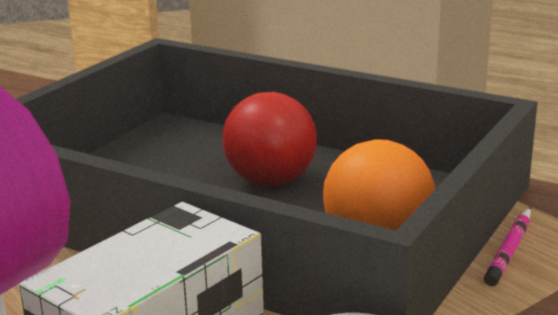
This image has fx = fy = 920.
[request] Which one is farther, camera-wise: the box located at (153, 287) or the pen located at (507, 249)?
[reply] pen
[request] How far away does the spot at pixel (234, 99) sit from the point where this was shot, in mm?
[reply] 869
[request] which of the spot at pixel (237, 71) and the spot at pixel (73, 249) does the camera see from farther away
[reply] spot at pixel (237, 71)
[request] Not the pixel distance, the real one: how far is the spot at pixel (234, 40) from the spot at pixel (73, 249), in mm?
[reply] 1797
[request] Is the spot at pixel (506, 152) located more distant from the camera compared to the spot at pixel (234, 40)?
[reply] no
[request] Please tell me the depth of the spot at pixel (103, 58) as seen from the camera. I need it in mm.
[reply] 2368
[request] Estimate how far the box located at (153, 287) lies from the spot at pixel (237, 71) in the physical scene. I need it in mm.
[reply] 385
